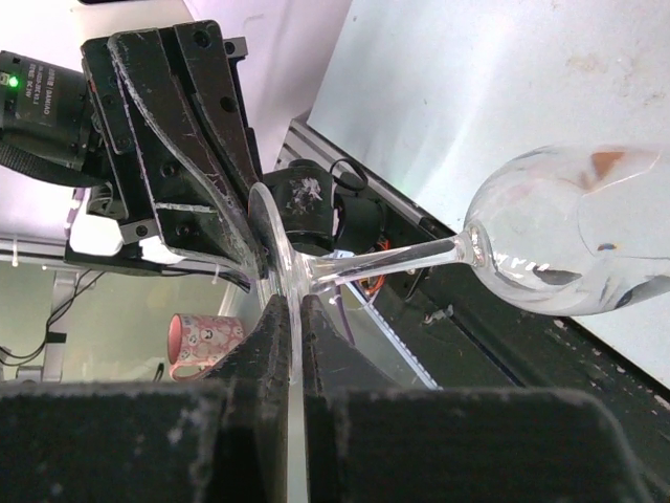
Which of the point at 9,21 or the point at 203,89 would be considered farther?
the point at 9,21

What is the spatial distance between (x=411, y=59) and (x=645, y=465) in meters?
0.44

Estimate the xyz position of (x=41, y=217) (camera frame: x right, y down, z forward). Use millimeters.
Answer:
(-447, -52, 648)

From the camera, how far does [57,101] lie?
0.24 meters

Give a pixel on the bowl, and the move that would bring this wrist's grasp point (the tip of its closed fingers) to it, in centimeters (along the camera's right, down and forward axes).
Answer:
[595,232], offset (10.2, -2.5, 1.3)

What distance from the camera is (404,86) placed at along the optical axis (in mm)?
528

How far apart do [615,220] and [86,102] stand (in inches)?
10.58

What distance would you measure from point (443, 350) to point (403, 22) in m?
0.39

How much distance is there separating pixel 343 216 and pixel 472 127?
0.15 metres

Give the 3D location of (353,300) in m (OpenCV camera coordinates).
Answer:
(0.021, 0.059, 0.553)

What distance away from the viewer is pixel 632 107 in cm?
32.7

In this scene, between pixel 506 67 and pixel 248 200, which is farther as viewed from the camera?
pixel 506 67

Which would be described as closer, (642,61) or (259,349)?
(259,349)

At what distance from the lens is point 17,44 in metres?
0.53

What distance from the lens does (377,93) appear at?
22.42 inches

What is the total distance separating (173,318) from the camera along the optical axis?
758 mm

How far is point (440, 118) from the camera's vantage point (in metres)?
0.47

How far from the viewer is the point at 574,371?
33.3 cm
